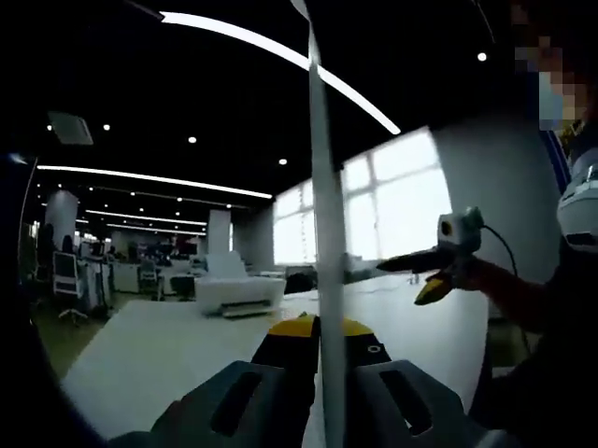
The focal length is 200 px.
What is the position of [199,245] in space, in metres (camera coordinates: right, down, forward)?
(-3.572, 0.625, 5.309)

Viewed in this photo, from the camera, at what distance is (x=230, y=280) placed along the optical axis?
0.819 meters

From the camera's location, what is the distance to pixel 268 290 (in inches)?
35.25

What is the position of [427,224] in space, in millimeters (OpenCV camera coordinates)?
(1524, -4, 2375)

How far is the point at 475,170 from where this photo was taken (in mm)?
1842

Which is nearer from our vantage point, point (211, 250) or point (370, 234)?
point (370, 234)

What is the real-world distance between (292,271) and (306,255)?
1.207 m

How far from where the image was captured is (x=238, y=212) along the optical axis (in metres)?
6.321

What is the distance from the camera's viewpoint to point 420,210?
8.108 feet

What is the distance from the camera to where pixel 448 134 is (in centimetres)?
212.5

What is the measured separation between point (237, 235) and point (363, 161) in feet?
15.577

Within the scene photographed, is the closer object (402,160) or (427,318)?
(427,318)

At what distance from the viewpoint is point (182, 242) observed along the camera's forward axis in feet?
16.483

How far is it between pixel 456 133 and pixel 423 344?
2858 mm

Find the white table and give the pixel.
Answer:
[159, 345]

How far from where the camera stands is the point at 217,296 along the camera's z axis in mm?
726

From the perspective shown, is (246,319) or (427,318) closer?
(427,318)

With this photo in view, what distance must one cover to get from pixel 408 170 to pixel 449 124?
3.307ft

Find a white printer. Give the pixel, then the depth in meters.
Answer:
[238,291], 0.797 meters
